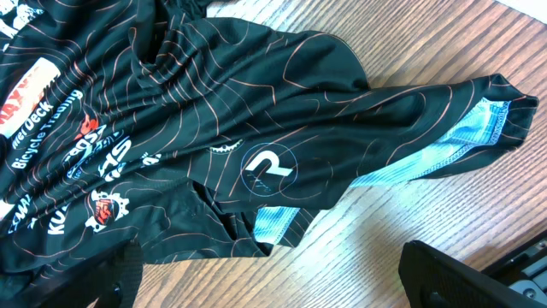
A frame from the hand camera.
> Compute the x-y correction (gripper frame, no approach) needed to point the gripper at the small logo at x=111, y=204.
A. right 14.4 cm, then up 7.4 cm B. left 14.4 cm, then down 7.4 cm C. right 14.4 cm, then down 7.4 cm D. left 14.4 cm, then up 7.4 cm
B.
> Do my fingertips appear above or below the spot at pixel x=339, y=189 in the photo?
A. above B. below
B.
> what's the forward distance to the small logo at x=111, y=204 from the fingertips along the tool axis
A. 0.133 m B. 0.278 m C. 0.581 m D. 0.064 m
A.
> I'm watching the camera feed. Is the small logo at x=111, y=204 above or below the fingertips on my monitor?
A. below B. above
B.
